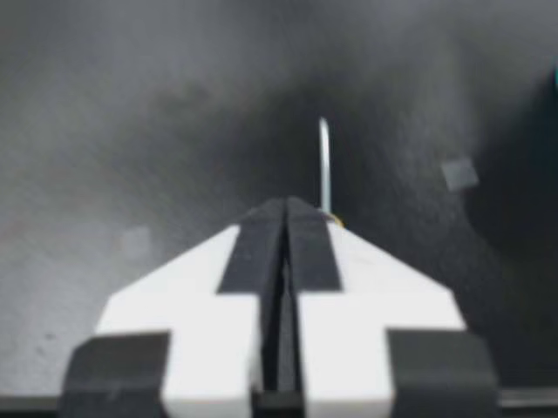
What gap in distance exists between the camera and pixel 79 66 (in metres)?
0.446

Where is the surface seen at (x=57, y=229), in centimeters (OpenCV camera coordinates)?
(-15.5, 0.9, 39.2)

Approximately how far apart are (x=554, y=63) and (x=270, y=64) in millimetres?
198

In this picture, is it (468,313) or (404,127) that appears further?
(404,127)

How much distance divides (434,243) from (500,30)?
167 millimetres

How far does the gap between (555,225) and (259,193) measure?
18.7cm

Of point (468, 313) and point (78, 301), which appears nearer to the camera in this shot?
point (468, 313)

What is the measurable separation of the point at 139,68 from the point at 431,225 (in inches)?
9.93

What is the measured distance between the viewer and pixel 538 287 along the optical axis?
0.325 m

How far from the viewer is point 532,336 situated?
31.5 centimetres

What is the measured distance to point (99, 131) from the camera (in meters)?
0.418

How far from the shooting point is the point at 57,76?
0.446 metres

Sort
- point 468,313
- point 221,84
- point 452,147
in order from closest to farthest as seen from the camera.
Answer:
1. point 468,313
2. point 452,147
3. point 221,84

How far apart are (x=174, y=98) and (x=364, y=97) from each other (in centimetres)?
14.1

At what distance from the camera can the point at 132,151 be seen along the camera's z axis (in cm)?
40.6

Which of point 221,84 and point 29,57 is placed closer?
point 221,84

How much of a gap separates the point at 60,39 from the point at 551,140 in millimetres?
387

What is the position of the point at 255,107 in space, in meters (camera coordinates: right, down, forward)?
(-0.015, -0.080, 0.404)

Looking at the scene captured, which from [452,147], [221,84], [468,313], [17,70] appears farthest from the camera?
[17,70]

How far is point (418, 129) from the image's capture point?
1.237 ft

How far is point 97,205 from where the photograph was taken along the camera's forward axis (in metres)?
0.394

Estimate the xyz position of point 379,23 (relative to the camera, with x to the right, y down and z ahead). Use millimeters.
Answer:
(77, -144, 412)

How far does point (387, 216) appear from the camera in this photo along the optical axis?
358mm
